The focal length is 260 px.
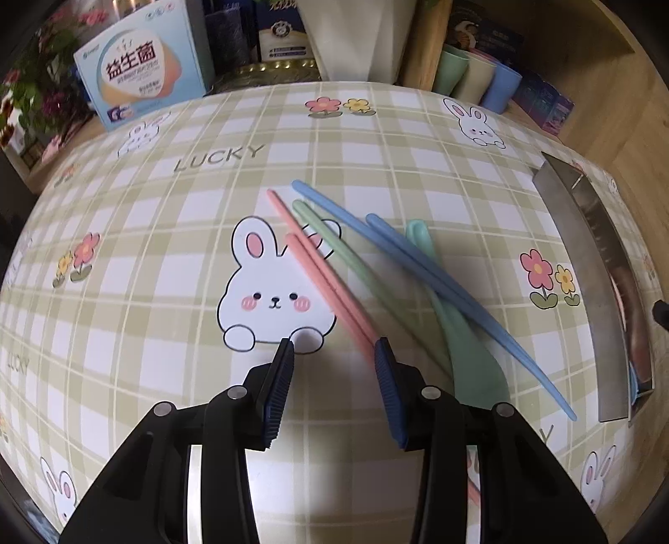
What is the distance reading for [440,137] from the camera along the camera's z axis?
23.4cm

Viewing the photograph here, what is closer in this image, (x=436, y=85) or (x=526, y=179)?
(x=526, y=179)

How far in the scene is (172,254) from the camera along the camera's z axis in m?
0.159

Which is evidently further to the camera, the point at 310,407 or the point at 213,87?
the point at 213,87

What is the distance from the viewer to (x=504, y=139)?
0.257 meters

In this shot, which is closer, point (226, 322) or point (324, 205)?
point (226, 322)

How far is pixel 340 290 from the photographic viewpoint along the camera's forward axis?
0.150m

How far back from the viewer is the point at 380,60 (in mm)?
259

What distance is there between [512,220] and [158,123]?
448 mm

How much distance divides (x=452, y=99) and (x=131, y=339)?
44.0cm

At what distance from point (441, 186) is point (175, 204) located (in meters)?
0.226

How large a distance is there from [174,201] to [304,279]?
138 mm

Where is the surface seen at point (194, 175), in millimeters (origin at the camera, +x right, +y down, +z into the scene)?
(-125, -93, 196)

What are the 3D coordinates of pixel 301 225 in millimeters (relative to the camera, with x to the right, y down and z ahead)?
(-21, -36, 171)

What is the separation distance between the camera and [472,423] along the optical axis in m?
0.063

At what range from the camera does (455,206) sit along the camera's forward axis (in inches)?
7.34

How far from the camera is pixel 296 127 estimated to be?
22.9 cm
